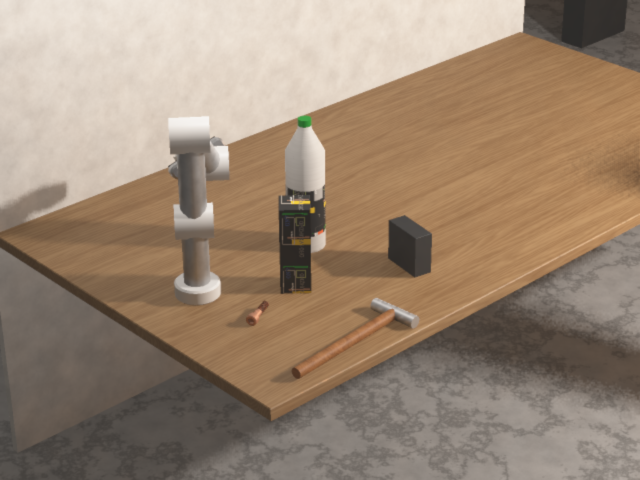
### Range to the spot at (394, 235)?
3.4 m

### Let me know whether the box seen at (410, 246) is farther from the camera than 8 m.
No

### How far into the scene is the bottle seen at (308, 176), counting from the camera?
3.4 m

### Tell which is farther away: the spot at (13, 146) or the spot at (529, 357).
The spot at (529, 357)

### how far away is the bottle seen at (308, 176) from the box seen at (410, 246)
0.3 m

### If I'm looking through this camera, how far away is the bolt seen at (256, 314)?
3.2 m

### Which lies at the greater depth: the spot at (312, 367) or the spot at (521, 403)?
The spot at (521, 403)

